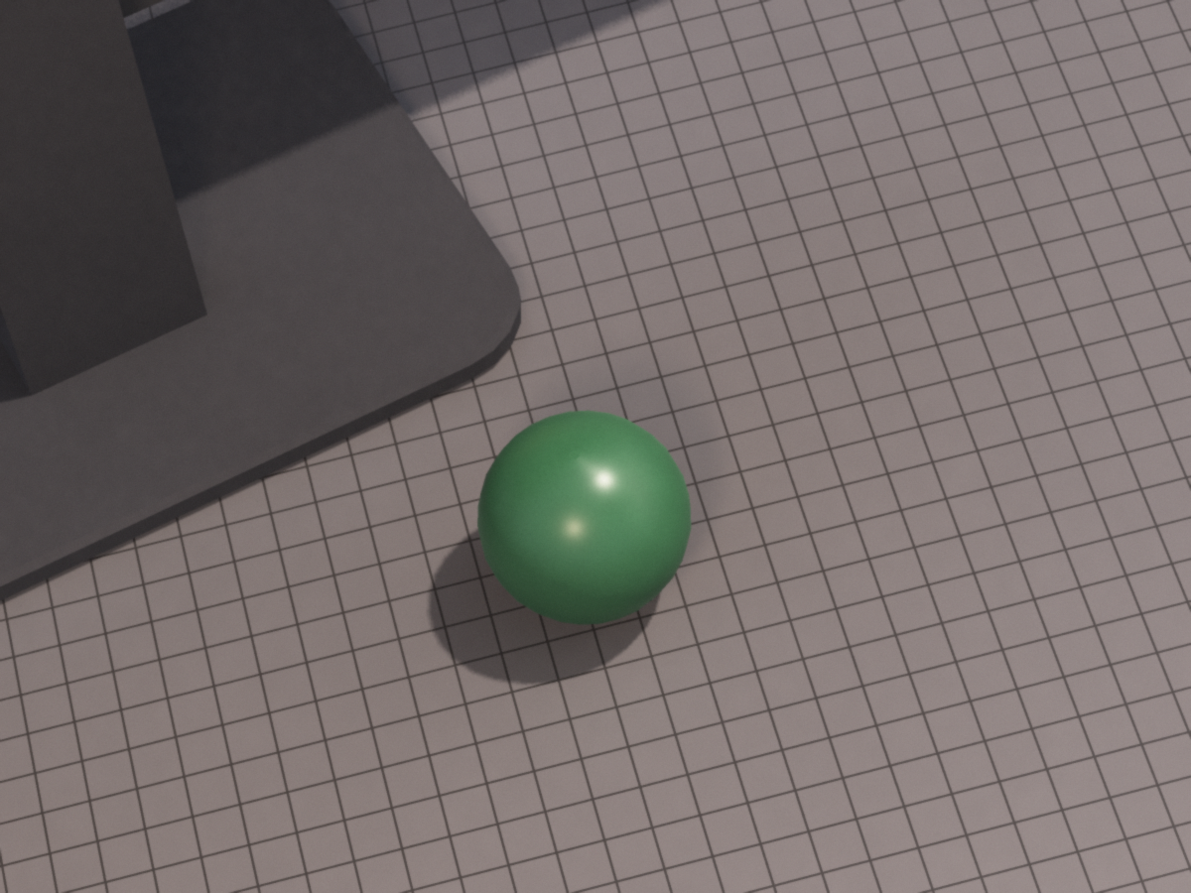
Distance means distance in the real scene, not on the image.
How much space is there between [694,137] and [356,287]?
113 millimetres

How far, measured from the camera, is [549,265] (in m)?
1.109

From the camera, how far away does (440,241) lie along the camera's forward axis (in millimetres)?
1105

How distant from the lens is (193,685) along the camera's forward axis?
3.397 feet

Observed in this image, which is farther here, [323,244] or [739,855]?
[323,244]

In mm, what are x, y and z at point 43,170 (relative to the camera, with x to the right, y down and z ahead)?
(-147, -73, 1023)

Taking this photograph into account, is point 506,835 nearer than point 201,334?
Yes

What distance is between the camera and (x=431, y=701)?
1025 millimetres

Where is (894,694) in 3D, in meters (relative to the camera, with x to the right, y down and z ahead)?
(0.079, 0.065, 1.013)

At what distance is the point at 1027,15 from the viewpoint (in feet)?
3.769

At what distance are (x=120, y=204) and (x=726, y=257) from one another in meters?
0.177

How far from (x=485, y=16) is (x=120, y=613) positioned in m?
0.233

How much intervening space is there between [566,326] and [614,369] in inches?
0.84

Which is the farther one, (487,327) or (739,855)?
(487,327)

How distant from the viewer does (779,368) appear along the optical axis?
42.51 inches

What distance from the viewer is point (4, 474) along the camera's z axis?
1.070 m

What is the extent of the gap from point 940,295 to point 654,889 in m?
0.205

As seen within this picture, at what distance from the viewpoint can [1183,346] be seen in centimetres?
107.1

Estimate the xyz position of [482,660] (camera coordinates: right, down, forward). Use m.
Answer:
(-0.030, 0.057, 1.032)

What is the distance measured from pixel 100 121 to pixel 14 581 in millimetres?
130

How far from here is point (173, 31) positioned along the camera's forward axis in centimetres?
116.3
